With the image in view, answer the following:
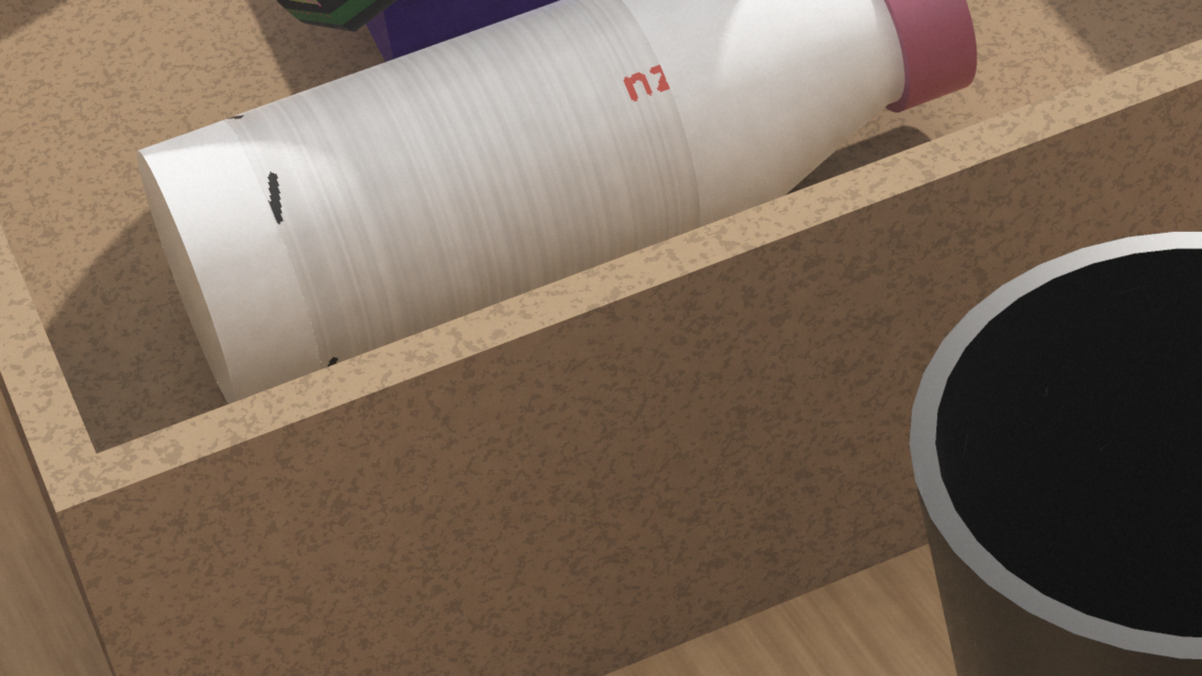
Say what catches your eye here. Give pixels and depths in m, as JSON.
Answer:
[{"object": "bottle", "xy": [516, 162], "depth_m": 0.474}]

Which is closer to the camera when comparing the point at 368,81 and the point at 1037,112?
the point at 1037,112

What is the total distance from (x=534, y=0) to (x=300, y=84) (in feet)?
0.16

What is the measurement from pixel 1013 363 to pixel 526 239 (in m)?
0.14

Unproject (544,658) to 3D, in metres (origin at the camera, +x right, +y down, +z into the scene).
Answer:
(-0.009, 0.049, 0.441)

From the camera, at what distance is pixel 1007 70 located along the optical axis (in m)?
0.54

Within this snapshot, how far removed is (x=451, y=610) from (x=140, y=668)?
0.05 meters

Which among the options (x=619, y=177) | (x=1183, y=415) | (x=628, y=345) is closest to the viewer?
(x=1183, y=415)

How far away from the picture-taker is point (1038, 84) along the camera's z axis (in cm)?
53.2

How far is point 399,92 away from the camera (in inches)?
18.81

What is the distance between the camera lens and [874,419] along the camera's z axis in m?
0.44

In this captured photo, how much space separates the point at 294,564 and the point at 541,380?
4.3 centimetres

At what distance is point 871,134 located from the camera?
527 mm

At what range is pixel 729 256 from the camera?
0.40 m

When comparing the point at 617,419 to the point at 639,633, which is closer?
the point at 617,419

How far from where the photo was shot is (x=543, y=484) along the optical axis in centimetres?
41.7

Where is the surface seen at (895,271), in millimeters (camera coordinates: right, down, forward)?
(42, -9, 418)

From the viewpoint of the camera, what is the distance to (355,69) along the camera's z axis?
21.99 inches
